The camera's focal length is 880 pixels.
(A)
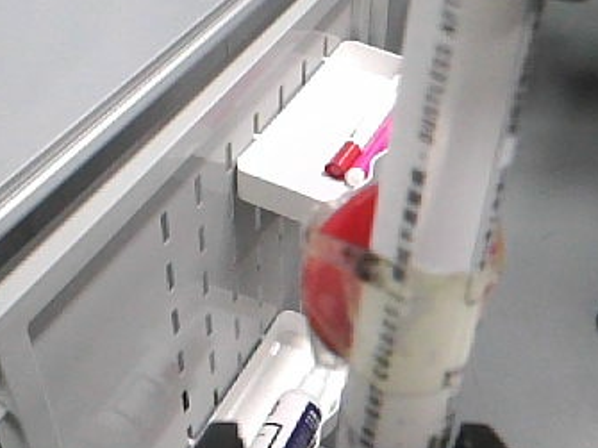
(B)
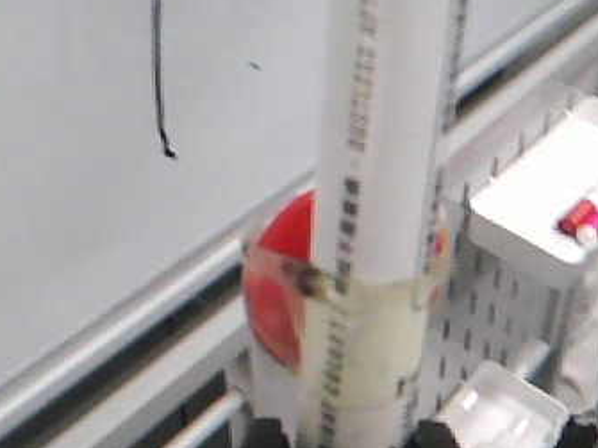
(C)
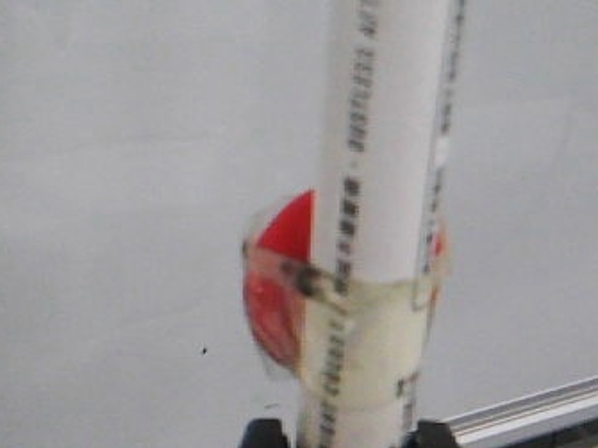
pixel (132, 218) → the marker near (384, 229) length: 14.3 centimetres
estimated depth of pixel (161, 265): 24.0 centimetres
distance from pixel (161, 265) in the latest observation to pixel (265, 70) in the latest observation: 6.0 centimetres
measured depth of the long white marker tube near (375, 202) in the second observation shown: 9.6 centimetres
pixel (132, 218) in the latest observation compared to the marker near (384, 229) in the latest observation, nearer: the marker near (384, 229) in the latest observation
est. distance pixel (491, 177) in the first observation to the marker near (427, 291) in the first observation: 1.5 centimetres
